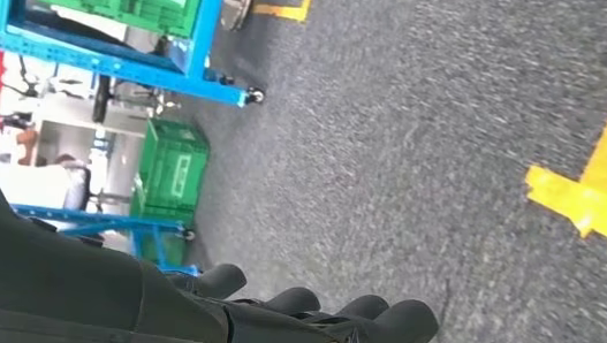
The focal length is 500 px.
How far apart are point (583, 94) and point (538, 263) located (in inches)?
3.43

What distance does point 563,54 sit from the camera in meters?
0.26

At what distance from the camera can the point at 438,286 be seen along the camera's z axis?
31.7 cm

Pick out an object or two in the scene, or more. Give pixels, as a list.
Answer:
- grey floor [452, 99]

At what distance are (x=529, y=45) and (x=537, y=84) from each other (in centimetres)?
2.5

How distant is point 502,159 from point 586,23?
0.08 metres

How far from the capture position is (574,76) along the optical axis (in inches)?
10.00

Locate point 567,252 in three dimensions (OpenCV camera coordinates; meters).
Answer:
(0.128, 0.039, 0.242)

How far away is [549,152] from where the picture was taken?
260 millimetres

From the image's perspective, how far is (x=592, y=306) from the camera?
0.743 ft

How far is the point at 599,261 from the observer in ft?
0.74

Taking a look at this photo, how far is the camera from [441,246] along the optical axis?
12.61 inches

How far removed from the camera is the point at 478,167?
0.30m

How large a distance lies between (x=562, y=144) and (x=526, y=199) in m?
0.03

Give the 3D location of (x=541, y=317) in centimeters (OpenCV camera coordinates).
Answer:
(11.9, 7.3, 24.8)
